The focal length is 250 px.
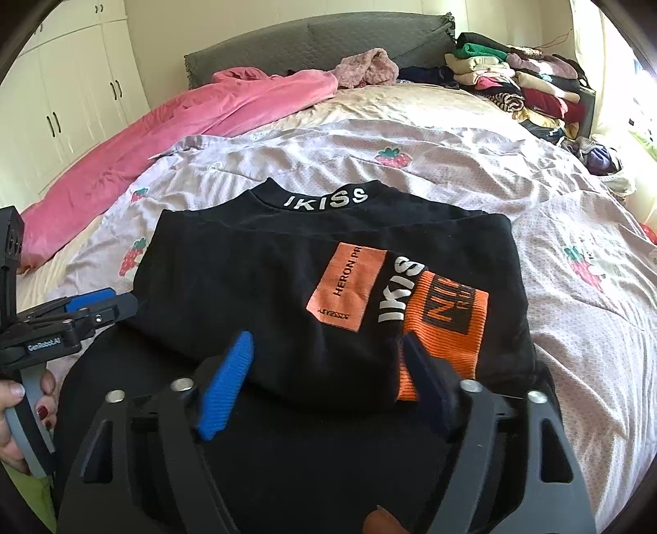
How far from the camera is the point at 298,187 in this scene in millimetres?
313

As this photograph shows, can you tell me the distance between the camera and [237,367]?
3.58 inches

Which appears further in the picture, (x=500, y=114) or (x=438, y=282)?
(x=500, y=114)

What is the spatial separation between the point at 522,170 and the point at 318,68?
1.732 m

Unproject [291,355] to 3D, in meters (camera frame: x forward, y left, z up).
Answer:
(0.146, 0.021, -0.051)

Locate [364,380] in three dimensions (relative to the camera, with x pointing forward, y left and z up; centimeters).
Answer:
(12.5, -2.0, -5.9)

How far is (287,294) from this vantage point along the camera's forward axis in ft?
0.588

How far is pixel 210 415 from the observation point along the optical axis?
0.200 ft

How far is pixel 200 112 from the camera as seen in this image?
0.624m

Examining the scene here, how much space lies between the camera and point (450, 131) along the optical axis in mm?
408

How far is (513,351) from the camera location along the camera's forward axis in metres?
0.123

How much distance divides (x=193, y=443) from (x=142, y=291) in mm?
213

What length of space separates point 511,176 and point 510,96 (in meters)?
1.252

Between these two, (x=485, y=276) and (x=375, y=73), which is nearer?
(x=485, y=276)

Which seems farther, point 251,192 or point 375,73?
point 375,73

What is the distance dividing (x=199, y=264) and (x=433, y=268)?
19.6cm

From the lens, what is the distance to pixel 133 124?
780mm

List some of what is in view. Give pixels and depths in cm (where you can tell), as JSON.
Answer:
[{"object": "orange ribbed cuff", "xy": [448, 325], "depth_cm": 13.9}, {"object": "grey headboard", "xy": [308, 41]}, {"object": "pink blanket", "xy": [185, 123], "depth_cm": 60.6}]
